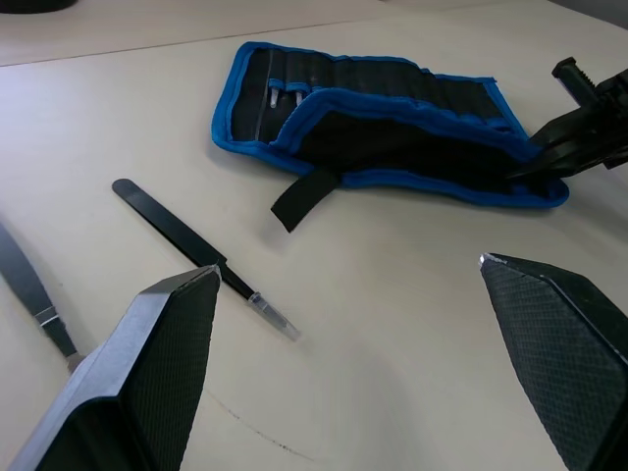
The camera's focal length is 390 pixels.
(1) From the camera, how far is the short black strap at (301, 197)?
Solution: 19.3cm.
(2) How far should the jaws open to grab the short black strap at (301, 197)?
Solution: 1.6cm.
